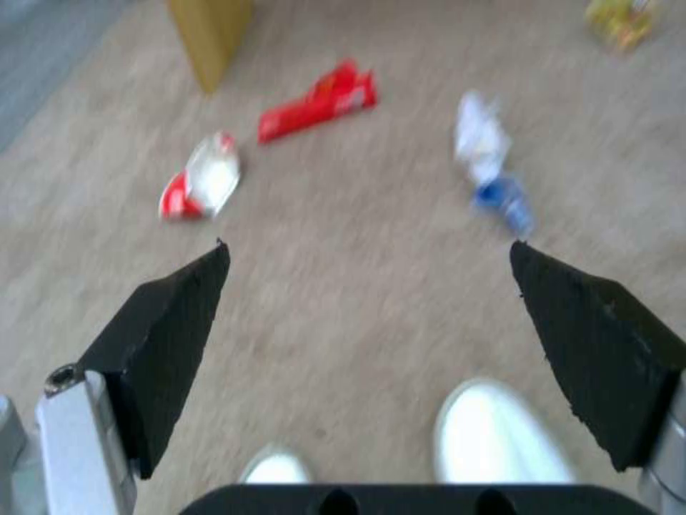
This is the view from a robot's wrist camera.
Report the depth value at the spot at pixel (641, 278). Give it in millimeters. roughly 409 millimeters
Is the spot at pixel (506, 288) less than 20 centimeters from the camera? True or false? false
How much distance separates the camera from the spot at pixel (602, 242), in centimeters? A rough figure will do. roughly 45 centimeters
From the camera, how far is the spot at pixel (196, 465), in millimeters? roughly 409 millimeters
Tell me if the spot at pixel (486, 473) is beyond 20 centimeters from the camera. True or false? true
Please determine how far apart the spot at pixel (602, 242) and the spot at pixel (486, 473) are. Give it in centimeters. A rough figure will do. roughly 29 centimeters
